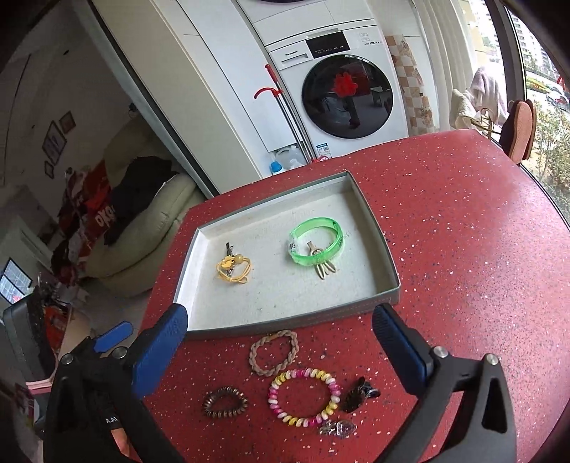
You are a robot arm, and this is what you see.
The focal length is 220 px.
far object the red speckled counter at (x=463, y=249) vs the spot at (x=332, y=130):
The spot at (x=332, y=130).
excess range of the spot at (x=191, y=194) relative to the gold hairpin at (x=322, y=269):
83 cm.
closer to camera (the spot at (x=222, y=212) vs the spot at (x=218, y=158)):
The spot at (x=222, y=212).
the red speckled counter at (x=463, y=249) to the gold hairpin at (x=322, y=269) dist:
18 cm.
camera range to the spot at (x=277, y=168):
120 cm.
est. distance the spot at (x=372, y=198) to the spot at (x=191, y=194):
101 cm.
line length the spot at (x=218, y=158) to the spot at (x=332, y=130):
64 cm.
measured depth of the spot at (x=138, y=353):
6 cm.
